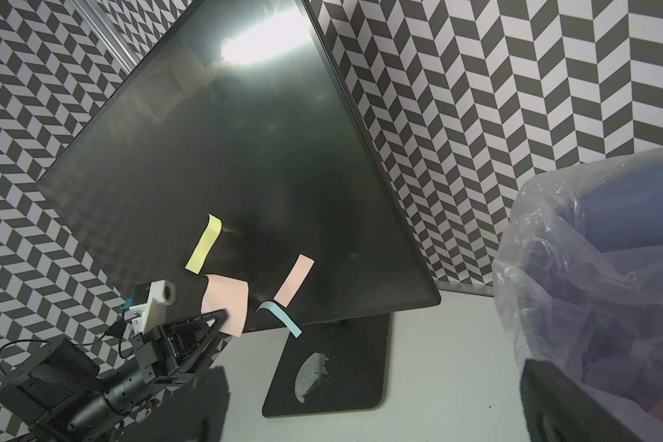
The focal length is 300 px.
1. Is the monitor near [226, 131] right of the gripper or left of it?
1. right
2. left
2
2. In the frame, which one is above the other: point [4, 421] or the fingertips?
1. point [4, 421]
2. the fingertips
2
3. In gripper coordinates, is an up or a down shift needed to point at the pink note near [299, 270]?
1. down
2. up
1
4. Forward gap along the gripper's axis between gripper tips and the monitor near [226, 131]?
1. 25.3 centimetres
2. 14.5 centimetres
1
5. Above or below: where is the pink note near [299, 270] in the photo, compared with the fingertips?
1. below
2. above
2
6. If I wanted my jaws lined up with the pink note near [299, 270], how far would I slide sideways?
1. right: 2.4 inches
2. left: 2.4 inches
2
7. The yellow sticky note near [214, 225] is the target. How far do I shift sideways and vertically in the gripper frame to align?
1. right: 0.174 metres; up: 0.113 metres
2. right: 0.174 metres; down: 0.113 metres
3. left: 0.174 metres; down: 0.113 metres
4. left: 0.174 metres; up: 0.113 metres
3
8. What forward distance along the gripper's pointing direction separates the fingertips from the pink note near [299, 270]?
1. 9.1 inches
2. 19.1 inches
1
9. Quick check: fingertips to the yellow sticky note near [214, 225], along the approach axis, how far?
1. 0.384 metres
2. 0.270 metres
2
